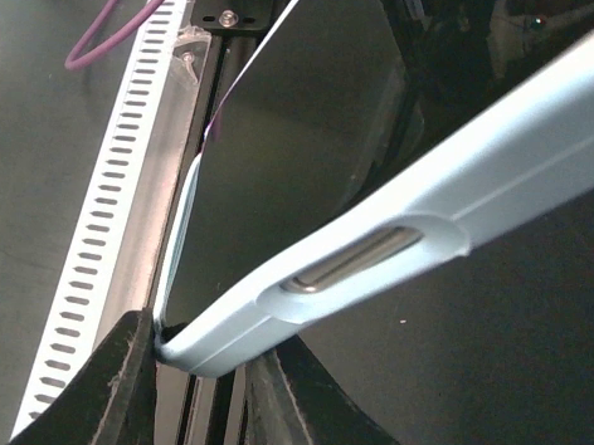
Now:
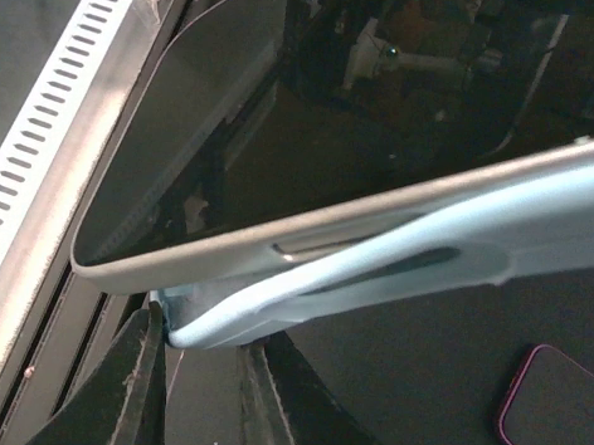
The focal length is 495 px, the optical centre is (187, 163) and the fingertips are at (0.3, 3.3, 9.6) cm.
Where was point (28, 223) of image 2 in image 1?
[111, 298]
